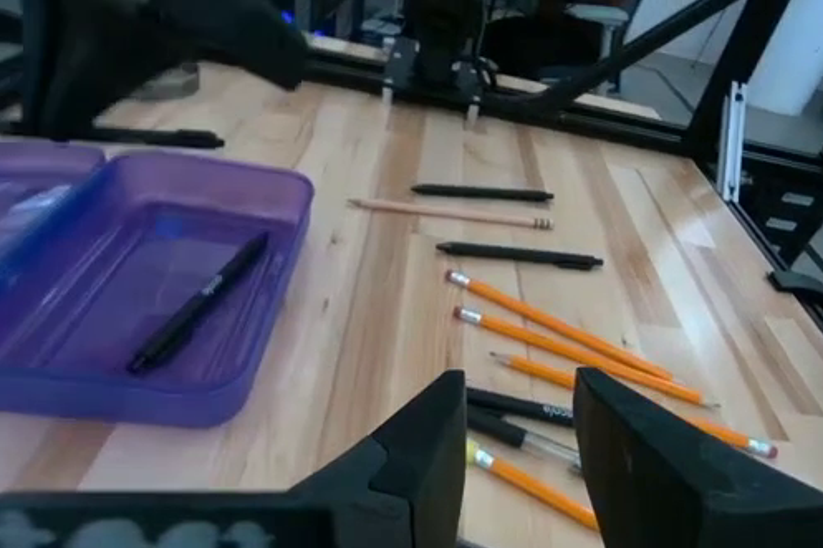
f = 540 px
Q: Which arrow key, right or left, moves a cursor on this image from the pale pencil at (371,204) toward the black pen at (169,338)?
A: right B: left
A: B
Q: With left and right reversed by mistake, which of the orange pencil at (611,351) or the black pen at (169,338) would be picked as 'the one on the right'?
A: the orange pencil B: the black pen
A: B
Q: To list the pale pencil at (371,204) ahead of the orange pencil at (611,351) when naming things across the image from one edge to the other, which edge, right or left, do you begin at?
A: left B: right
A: A
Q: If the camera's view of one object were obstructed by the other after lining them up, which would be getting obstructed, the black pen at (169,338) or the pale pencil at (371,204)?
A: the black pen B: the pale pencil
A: B
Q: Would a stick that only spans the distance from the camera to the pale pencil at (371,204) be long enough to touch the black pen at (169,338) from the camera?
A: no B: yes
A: B
